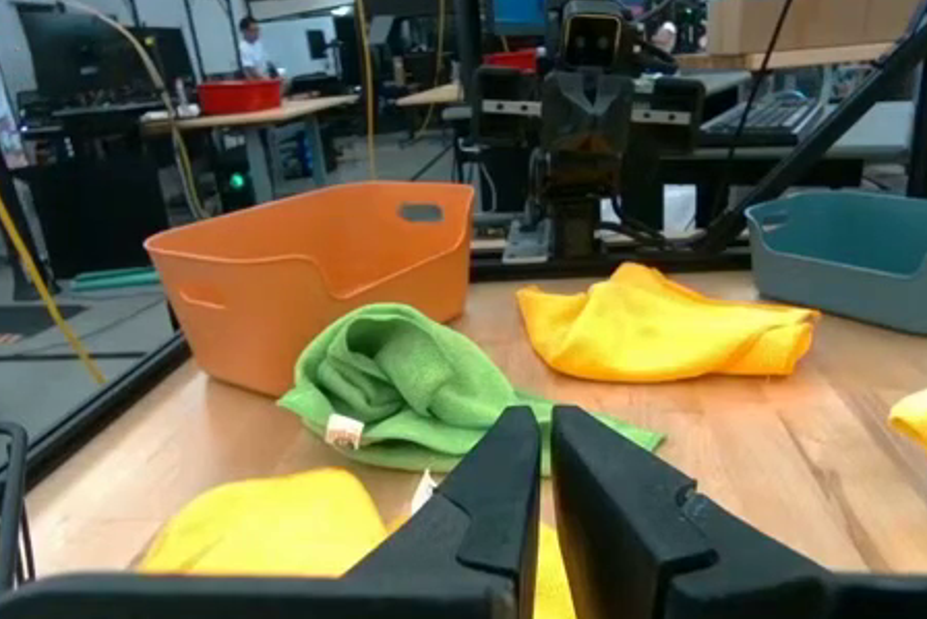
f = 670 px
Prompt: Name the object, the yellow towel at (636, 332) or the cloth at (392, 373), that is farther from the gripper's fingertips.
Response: the yellow towel

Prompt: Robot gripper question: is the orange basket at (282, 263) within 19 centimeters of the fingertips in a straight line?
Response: no

